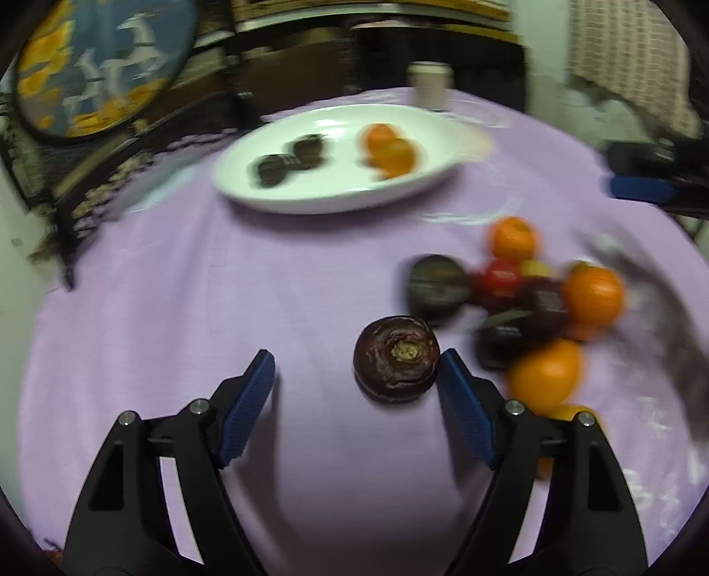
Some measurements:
Work out which of the spot at pixel (279, 359) and the spot at pixel (360, 507) is closer to the camera.
Answer: The spot at pixel (360, 507).
Please tell me the depth of the spot at pixel (343, 374) as seen from the camera. Use centimetres.
Answer: Approx. 12.9cm.
Is the spot at pixel (137, 216) more in the foreground than the spot at pixel (498, 86)? Answer yes or no.
Answer: Yes.
Check if the spot at pixel (556, 148) is closer to camera than the spot at pixel (297, 445). Answer yes or no.
Answer: No.
What's the length of the vector from the spot at pixel (279, 359) to the spot at pixel (556, 148) in centimetres?
Answer: Approx. 42.5cm.
